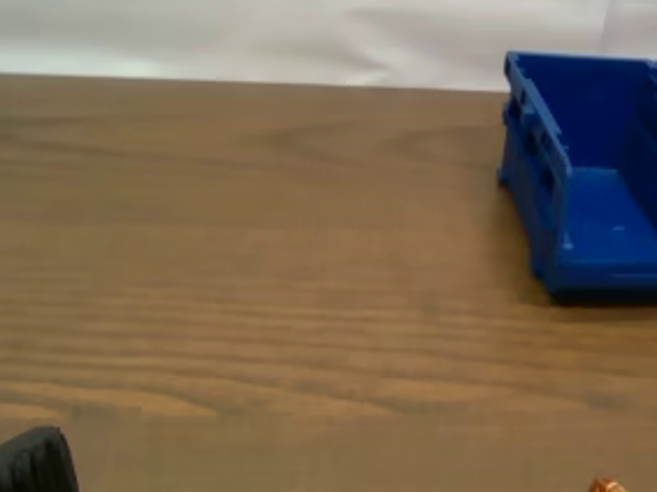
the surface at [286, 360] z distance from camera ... 13.9 inches
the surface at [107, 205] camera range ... 18.1 inches
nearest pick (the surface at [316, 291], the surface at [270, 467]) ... the surface at [270, 467]
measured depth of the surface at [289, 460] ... 12.1 inches
